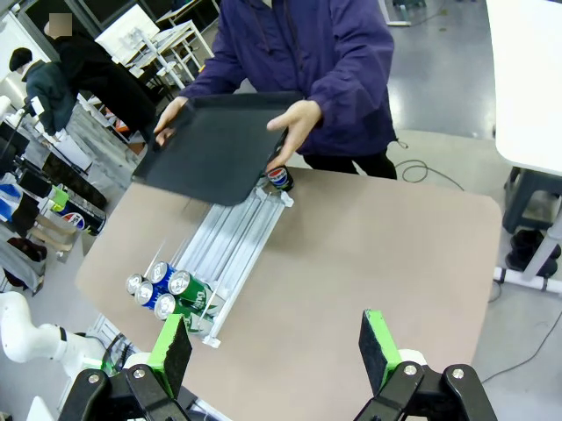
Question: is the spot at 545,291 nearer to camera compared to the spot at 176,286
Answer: no

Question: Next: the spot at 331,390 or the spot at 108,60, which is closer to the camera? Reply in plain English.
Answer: It's the spot at 331,390.

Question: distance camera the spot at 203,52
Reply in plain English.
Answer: Looks like 156.0 in.

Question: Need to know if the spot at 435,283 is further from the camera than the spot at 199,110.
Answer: no

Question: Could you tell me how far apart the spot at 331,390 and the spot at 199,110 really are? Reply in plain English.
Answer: Roughly 27.7 in.

